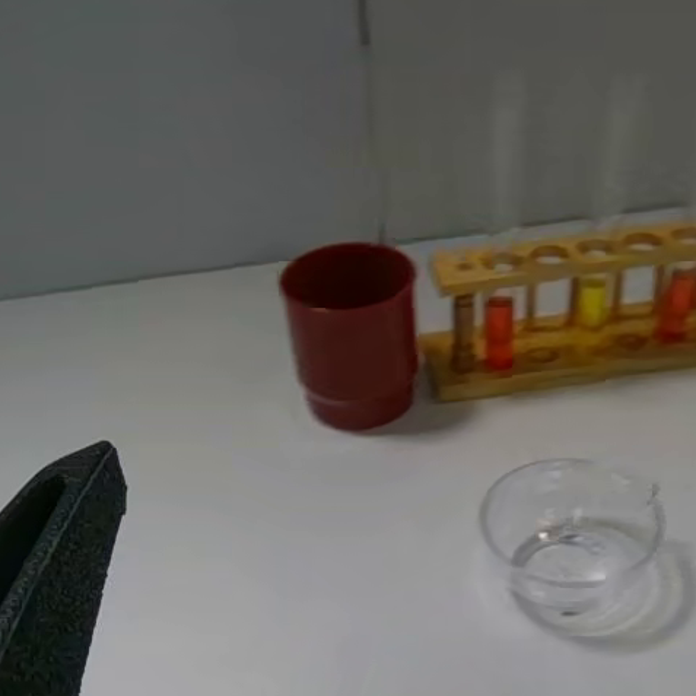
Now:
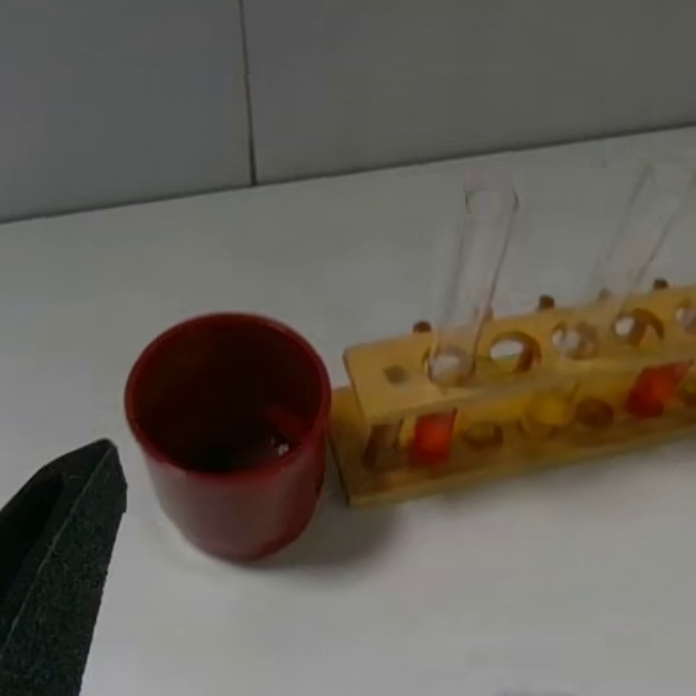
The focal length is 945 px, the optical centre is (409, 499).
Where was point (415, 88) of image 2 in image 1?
[496, 165]
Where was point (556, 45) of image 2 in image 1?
[597, 131]
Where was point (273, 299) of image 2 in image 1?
hidden
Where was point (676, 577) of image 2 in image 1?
out of view
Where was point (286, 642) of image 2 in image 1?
[386, 475]
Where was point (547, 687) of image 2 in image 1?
[591, 501]
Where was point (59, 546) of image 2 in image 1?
on the gripper
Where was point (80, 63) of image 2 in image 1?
[267, 143]
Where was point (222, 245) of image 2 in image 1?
hidden
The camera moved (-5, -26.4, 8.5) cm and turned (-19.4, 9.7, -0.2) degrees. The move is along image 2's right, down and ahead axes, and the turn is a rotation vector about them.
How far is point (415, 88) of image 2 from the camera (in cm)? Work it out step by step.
Same point in image 1: (496, 165)
Lens distortion: small
Corrected for the turn = (496, 165) rotated by (19.4, -9.7, 0.2) degrees = (337, -262)
Disparity in y = -262 - 88 = -350 px
Pixels from centre = -262 - 499 = -761 px
Depth = (focal length × move down - pixels from centre × move ahead) / disparity = (945 × (-26.4) - (-761) × 8.5) / (-350) = (-24948 - (-6468.5)) / (-350) = -18479.5 / (-350) = 52.8 cm
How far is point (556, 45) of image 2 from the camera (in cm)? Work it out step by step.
Same point in image 1: (597, 131)
Lens distortion: small
Corrected for the turn = (597, 131) rotated by (19.4, -9.7, 0.2) degrees = (459, -298)
Disparity in y = -298 - 45 = -343 px
Pixels from centre = -298 - 499 = -797 px
Depth = (focal length × move down - pixels from centre × move ahead) / disparity = (945 × (-26.4) - (-797) × 8.5) / (-343) = (-24948 - (-6774.5)) / (-343) = -18173.5 / (-343) = 53.0 cm
